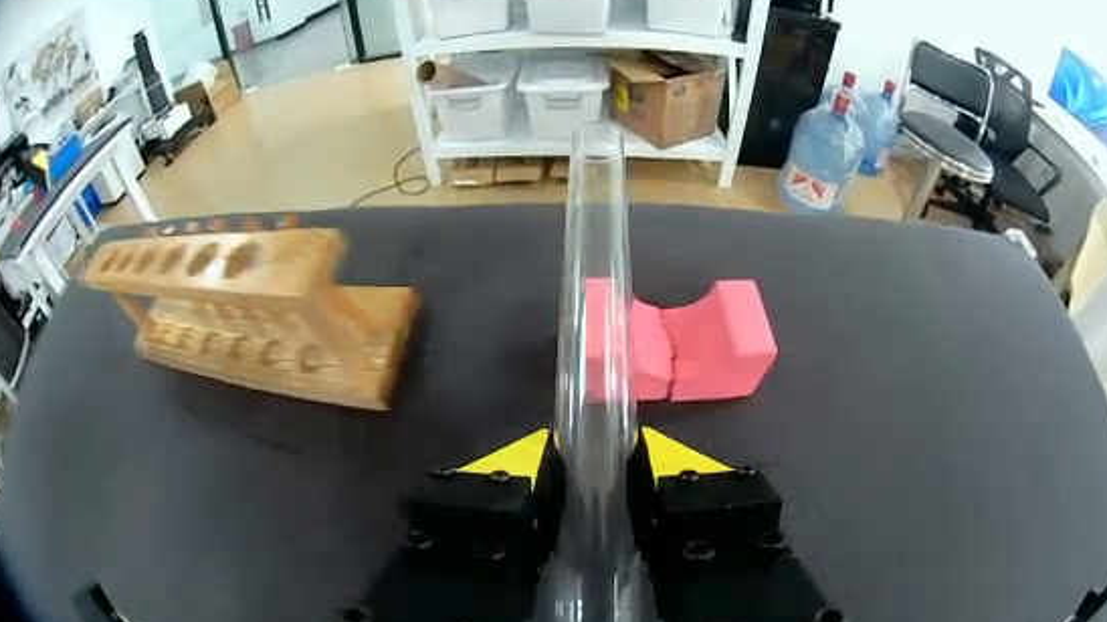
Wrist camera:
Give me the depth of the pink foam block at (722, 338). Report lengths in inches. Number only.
6.9
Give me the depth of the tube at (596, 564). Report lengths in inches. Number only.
3.4
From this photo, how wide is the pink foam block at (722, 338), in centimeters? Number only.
4.6
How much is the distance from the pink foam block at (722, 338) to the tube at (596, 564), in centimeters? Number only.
11.0
